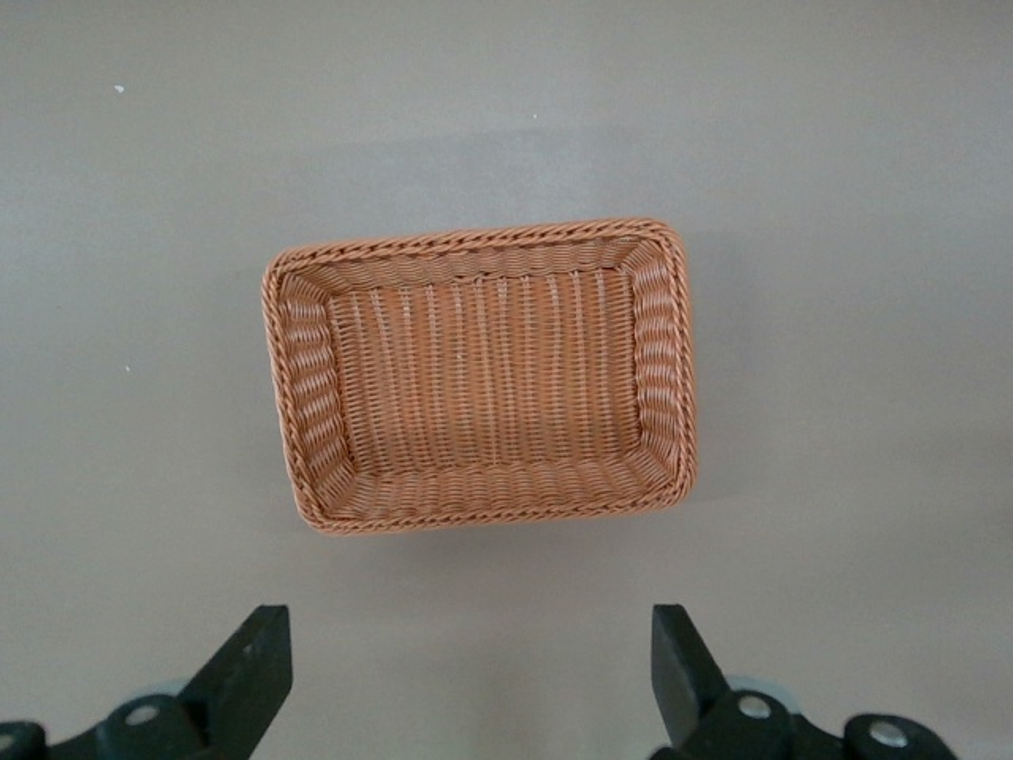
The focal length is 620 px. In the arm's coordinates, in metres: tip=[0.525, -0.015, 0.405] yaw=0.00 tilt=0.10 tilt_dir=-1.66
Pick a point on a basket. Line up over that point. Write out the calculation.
Basket: pixel (472, 376)
Spot straight below the gripper: (503, 374)
Offset right in the picture: about -0.029 m
Offset up in the picture: about -0.001 m
Picture right, in the arm's axes = (cos(yaw), sin(yaw)) = (cos(0.00), sin(0.00)) = (1.000, 0.000)
Picture up, in the arm's axes = (-sin(yaw), cos(yaw)) = (0.000, 1.000)
Move = offset right * picture right + offset up * picture up = -0.029 * (1.000, 0.000) + (-0.001) * (0.000, 1.000) = (-0.029, -0.001) m
Goal = tip + move = (0.525, -0.015) + (-0.029, -0.001) = (0.496, -0.016) m
Distance to move = sqrt((-0.029)^2 + (-0.001)^2) = 0.029 m
Already lined up (within 0.02 m)? 0.029 >= 0.02, so no
